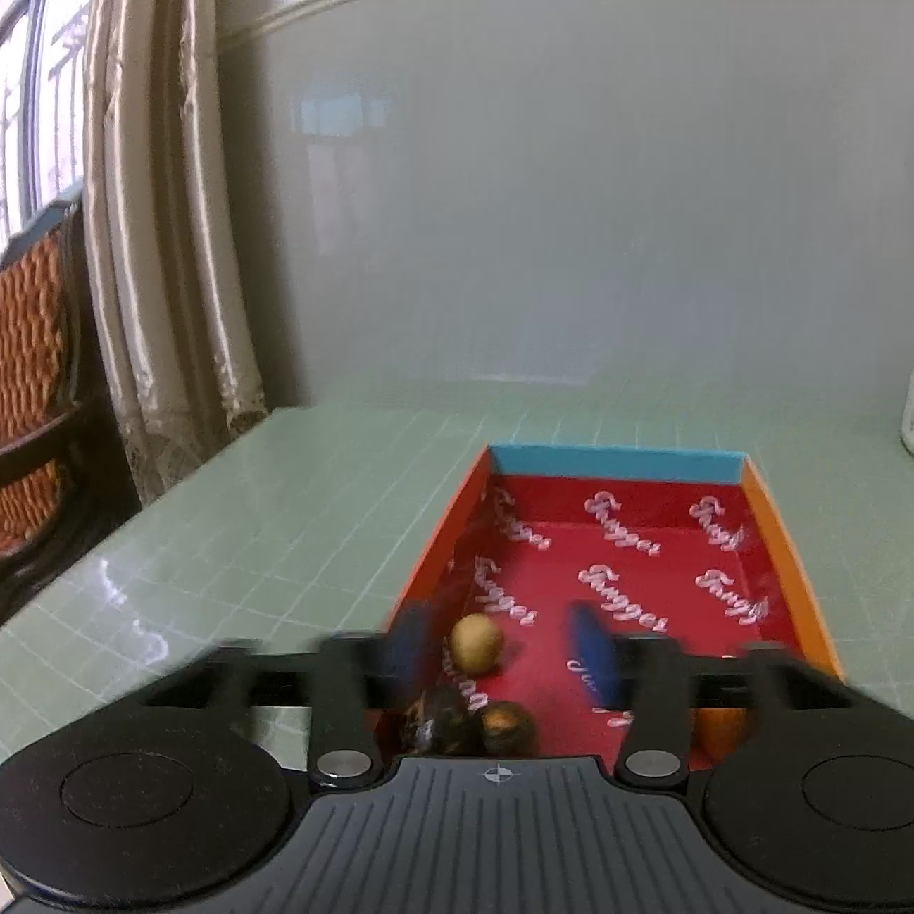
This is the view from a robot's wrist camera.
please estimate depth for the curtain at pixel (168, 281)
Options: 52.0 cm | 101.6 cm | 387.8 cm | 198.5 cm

52.0 cm

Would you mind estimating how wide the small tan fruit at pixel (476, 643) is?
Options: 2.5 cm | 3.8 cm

2.5 cm

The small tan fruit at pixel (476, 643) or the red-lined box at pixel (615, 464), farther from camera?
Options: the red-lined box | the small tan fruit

the red-lined box

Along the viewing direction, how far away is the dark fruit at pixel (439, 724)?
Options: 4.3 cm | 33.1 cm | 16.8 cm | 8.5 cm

16.8 cm

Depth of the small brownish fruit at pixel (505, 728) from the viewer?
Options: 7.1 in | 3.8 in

7.1 in

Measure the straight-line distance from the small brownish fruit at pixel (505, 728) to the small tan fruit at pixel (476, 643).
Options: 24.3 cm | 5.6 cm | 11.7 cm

5.6 cm

